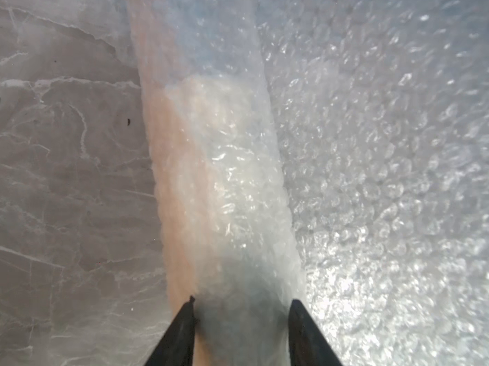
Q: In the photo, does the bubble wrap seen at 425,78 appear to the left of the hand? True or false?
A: false
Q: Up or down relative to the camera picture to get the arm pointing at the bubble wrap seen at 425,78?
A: up
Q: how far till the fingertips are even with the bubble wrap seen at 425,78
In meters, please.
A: 0.078
